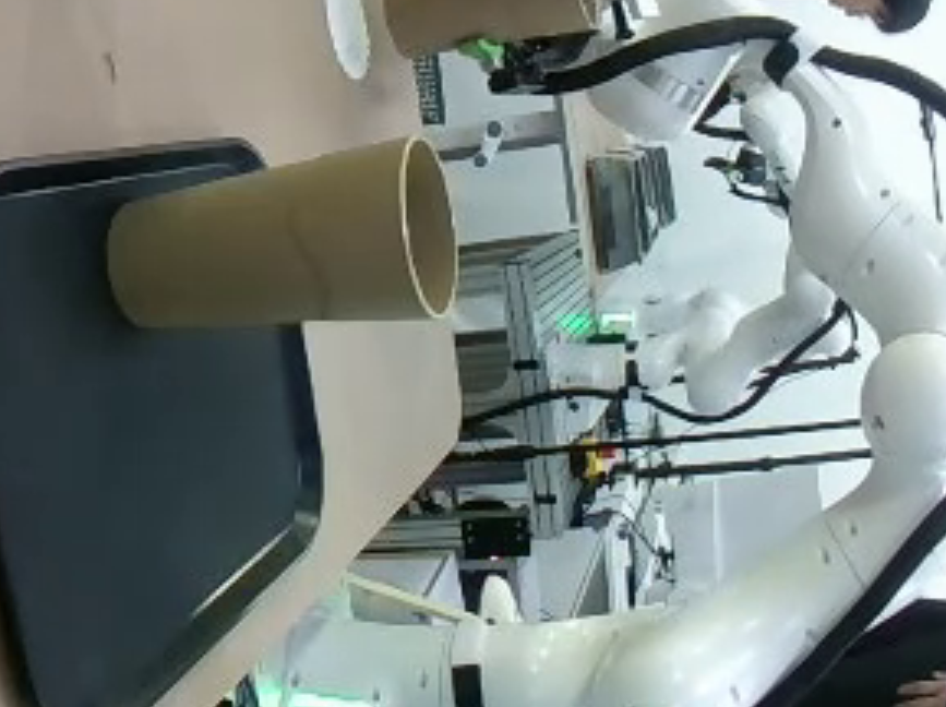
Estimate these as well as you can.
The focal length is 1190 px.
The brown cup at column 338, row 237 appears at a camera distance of 20.4 inches.
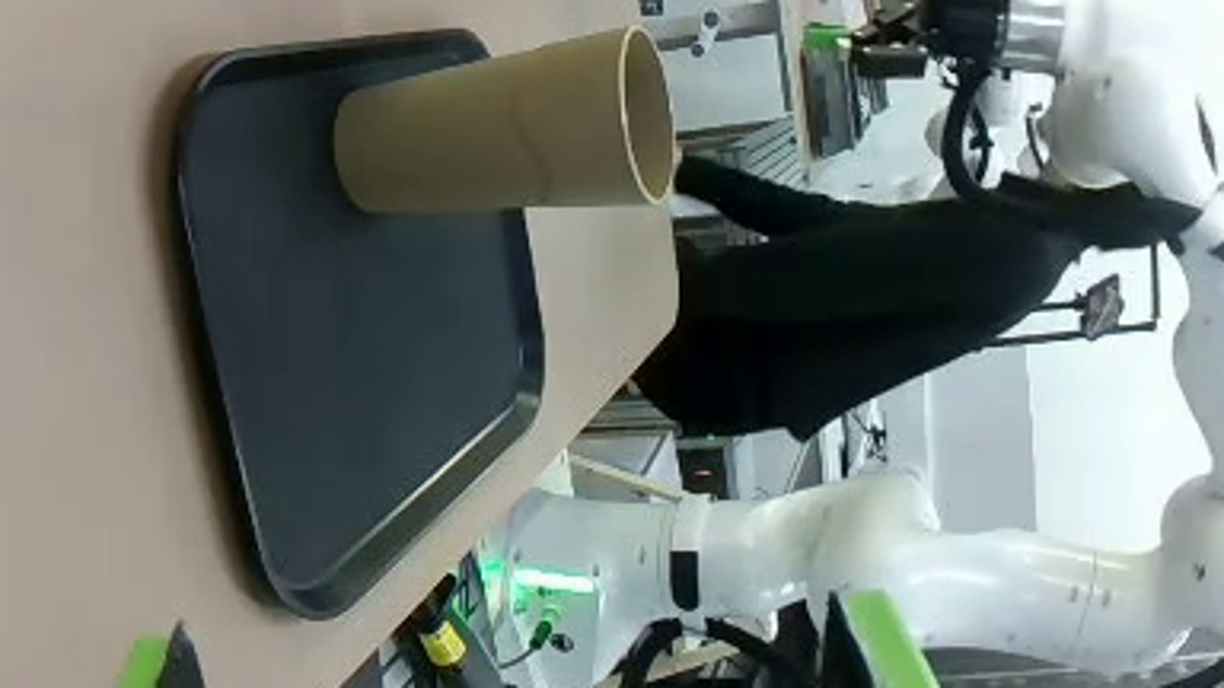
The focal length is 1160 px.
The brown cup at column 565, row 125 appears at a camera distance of 20.4 inches.
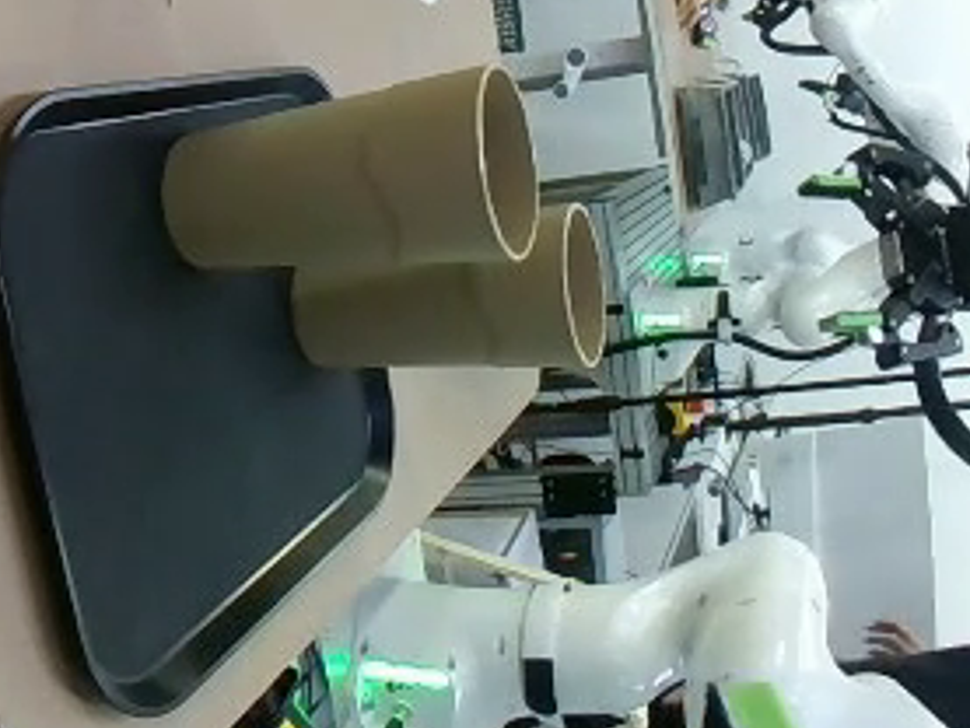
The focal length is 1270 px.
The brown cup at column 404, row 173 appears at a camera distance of 20.5 inches.
